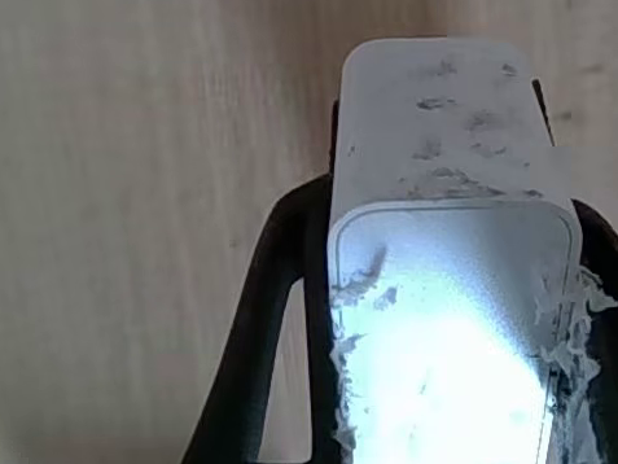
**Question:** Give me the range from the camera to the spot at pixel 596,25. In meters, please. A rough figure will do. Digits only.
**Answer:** 0.16

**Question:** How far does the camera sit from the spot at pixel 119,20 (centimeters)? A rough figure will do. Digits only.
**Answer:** 17

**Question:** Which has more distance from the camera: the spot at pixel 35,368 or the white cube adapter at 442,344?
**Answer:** spot at pixel 35,368

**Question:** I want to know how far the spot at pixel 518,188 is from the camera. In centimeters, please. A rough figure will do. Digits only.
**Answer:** 10

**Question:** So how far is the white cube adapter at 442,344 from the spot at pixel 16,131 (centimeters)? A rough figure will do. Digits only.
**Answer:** 12

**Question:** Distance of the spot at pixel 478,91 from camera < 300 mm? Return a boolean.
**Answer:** true

